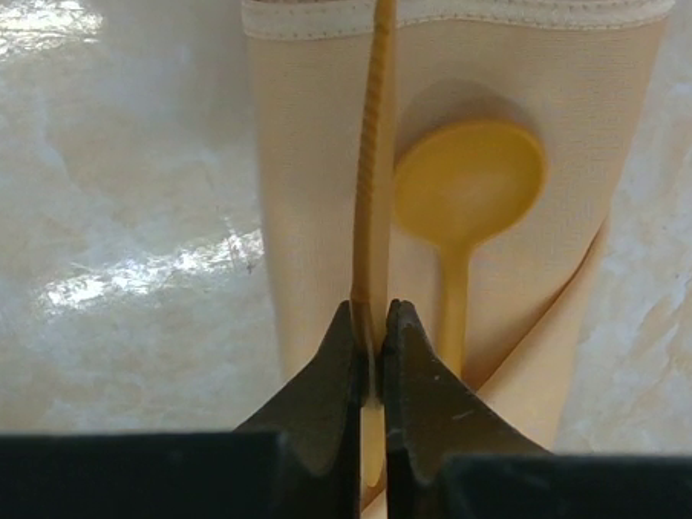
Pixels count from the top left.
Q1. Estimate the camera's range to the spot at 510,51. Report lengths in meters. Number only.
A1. 0.161

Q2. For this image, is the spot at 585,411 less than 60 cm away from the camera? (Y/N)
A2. Y.

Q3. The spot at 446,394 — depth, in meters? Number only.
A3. 0.093

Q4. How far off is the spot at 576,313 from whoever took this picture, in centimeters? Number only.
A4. 20.2

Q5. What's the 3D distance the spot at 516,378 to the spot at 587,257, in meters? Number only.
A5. 0.044

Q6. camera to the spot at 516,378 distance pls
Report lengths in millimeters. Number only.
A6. 206

